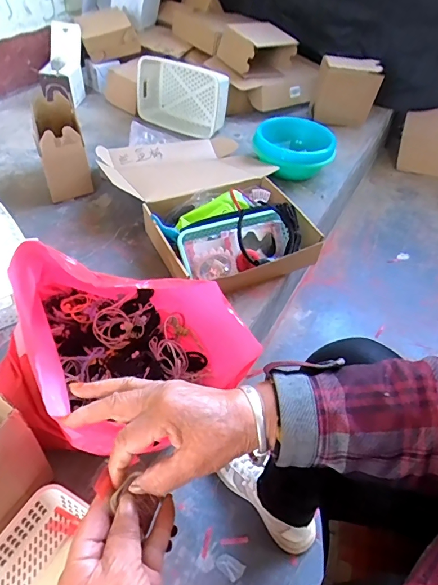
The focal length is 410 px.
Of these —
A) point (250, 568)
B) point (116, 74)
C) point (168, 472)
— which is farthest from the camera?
point (116, 74)

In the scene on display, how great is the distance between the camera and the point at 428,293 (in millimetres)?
1201

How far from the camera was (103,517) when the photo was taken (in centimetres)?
30.2

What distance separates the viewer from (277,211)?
2.974 feet

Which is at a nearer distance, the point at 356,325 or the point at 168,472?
the point at 168,472

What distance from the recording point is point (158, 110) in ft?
4.90

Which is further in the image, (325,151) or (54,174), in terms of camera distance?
(325,151)

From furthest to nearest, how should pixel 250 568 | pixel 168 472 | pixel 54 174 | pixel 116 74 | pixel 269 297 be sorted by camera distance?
1. pixel 116 74
2. pixel 54 174
3. pixel 269 297
4. pixel 250 568
5. pixel 168 472

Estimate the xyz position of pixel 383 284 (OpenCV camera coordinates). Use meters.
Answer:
(0.480, -0.024, 1.210)

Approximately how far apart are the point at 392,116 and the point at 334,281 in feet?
3.12

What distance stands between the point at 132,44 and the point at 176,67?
0.28 m

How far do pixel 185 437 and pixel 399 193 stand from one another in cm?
155.9

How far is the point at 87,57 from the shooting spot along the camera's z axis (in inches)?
61.57

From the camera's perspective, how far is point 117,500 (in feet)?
1.03

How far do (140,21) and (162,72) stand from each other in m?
0.50

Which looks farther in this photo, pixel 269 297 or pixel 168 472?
pixel 269 297

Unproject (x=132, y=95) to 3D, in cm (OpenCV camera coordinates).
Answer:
(-30.6, -69.3, 145.8)

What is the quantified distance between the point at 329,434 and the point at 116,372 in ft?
1.27

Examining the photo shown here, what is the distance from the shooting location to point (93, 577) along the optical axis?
0.851ft

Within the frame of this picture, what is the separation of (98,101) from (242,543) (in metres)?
1.56

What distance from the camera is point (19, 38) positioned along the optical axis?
59.66 inches

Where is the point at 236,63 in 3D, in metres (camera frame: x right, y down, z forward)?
(0.068, -0.901, 1.635)

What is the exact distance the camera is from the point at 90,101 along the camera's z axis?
5.335ft
